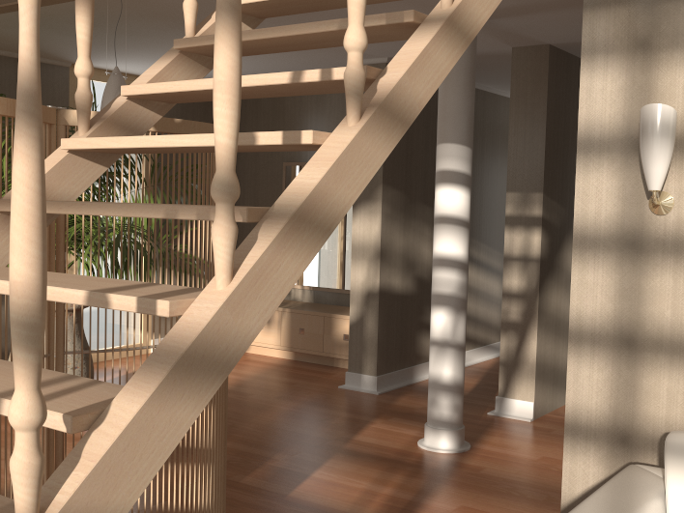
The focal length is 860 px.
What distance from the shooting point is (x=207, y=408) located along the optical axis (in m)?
3.16

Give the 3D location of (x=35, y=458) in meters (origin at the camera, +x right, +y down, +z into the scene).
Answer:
(-0.45, 0.30, 1.25)

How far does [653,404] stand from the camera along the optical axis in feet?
9.54

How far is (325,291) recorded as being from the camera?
7.74 meters

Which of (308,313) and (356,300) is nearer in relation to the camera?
(356,300)

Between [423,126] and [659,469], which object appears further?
[423,126]

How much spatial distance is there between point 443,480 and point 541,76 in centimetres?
264

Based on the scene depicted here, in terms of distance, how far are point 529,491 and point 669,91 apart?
215cm

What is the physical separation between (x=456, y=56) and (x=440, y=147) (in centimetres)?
253

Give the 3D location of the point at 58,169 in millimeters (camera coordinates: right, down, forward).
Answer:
(-779, -239, 2341)

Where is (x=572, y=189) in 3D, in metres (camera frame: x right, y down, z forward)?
(1.58, -0.46, 5.90)

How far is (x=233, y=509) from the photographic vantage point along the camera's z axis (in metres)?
3.79

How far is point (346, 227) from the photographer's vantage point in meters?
7.60

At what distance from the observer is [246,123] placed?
823 centimetres

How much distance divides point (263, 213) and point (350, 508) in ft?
8.03

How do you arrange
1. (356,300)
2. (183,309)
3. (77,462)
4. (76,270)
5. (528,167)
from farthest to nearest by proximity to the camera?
(76,270) > (356,300) > (528,167) > (183,309) > (77,462)

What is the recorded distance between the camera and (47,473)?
8.98 feet

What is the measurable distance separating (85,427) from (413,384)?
5280mm

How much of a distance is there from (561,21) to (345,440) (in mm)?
2652

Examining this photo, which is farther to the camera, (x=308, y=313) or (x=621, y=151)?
(x=308, y=313)

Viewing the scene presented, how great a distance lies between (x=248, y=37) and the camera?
2.49 metres

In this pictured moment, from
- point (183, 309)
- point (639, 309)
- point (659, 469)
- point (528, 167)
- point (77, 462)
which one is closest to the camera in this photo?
point (77, 462)

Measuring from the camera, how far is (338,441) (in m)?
4.94
